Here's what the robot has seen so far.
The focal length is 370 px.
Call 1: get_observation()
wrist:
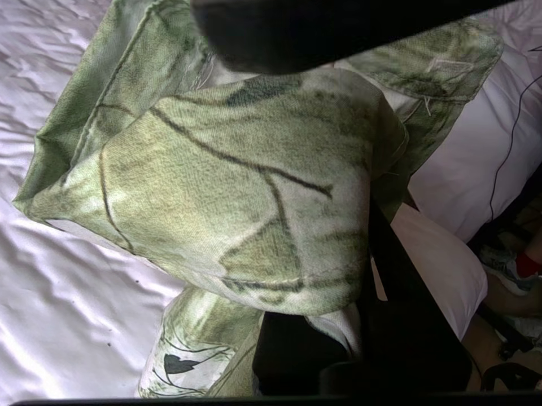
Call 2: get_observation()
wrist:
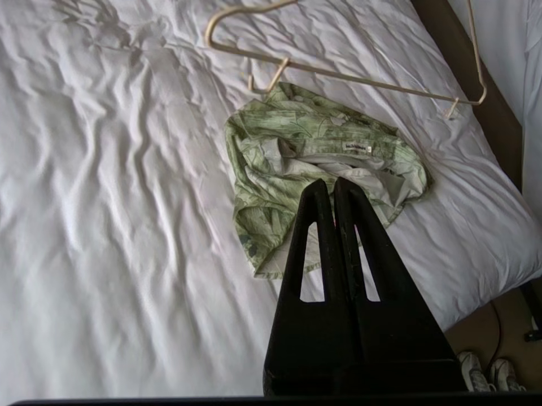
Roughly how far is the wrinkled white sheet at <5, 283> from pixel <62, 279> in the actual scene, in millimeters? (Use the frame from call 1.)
about 53 mm
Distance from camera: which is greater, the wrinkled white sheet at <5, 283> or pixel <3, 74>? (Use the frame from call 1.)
pixel <3, 74>
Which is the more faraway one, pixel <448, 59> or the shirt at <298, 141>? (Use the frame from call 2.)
pixel <448, 59>
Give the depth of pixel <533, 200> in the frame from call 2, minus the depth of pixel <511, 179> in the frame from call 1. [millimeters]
185 mm
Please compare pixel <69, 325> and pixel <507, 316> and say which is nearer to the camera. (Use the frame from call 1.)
pixel <69, 325>
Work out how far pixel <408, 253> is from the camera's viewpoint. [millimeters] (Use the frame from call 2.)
about 647 mm
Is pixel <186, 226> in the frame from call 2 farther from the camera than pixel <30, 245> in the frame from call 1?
yes
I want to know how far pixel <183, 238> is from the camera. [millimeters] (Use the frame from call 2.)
about 570 mm
